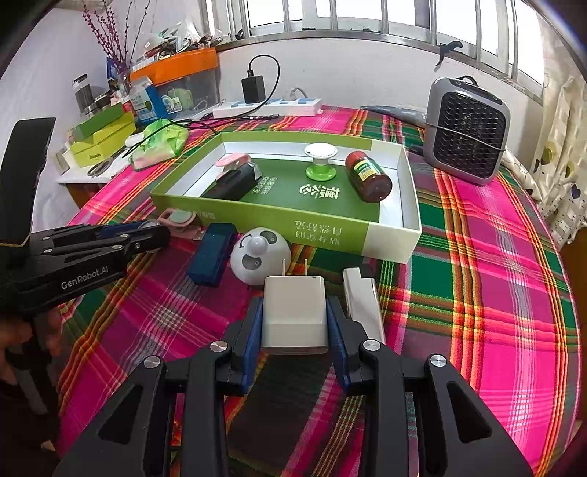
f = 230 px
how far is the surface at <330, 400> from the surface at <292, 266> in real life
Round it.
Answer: 0.10 metres.
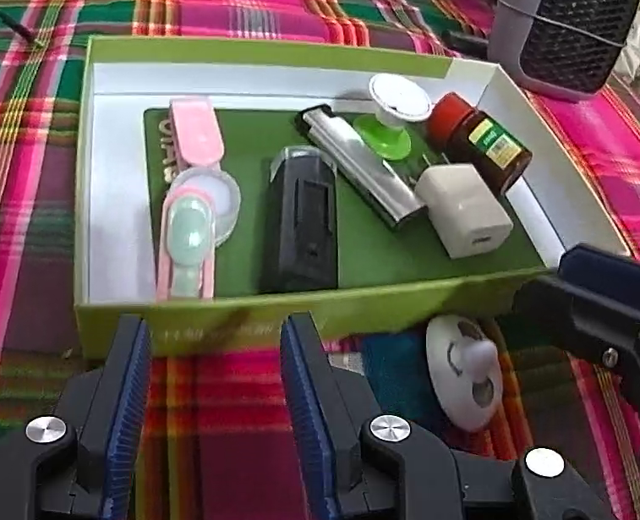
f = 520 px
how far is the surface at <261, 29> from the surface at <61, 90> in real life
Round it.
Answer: 0.14 metres.
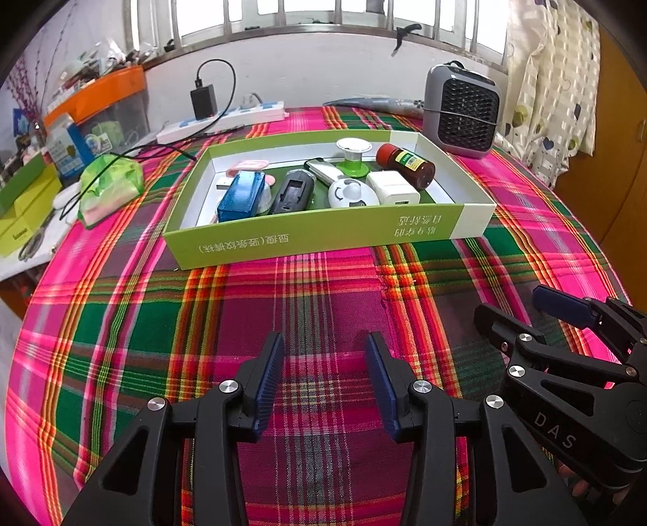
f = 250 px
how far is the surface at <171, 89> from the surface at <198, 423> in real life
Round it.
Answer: 0.77 metres.
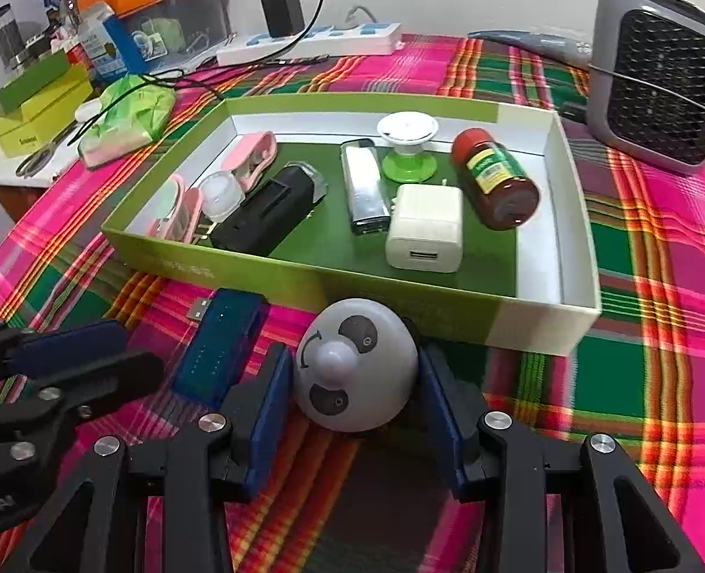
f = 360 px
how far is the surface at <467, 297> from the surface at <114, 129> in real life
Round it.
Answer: 0.34 metres.
